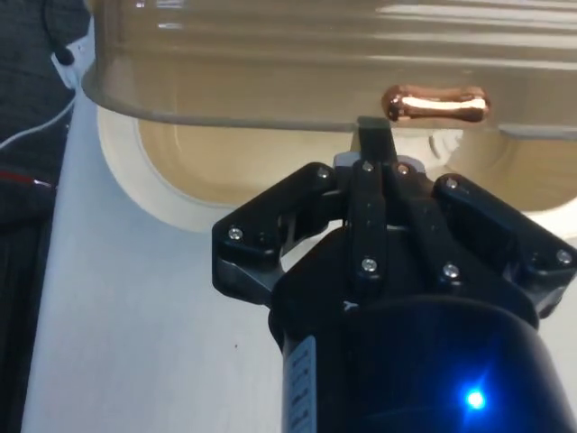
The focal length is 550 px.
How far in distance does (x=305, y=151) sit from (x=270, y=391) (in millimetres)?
225

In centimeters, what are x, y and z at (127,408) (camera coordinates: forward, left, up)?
(51.4, 15.1, -16.9)

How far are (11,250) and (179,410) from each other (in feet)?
2.873

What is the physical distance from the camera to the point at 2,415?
1249mm

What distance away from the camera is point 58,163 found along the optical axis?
1.291 m

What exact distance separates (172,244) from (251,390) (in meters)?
0.154

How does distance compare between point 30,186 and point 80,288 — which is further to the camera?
point 30,186

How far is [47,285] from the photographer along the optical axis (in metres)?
0.505

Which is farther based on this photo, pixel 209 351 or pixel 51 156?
pixel 51 156

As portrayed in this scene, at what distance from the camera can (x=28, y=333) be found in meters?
1.223

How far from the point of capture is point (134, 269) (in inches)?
19.69

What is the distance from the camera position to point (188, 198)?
1.127 ft

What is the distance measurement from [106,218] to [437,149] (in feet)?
0.979

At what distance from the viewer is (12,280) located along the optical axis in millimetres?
1220

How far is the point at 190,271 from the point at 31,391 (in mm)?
187

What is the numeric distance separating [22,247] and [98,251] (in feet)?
2.720

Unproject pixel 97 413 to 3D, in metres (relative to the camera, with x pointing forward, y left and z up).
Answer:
(0.514, 0.179, -0.174)

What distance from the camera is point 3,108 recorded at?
1269 millimetres

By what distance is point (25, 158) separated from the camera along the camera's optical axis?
4.226 ft

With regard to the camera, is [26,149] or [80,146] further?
[26,149]

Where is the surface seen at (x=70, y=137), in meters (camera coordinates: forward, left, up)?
(0.485, 0.193, 0.078)
